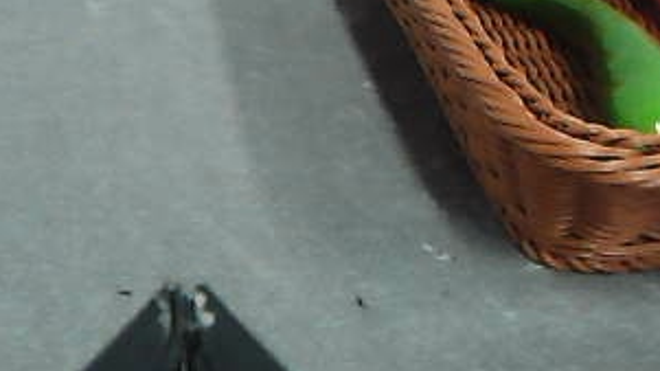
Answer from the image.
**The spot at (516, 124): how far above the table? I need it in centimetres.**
Its height is 6 centimetres.

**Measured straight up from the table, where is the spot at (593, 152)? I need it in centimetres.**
It's 6 centimetres up.

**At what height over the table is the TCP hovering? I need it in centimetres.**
The tips are 12 centimetres up.

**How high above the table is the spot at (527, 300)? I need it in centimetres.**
It's 0 centimetres up.

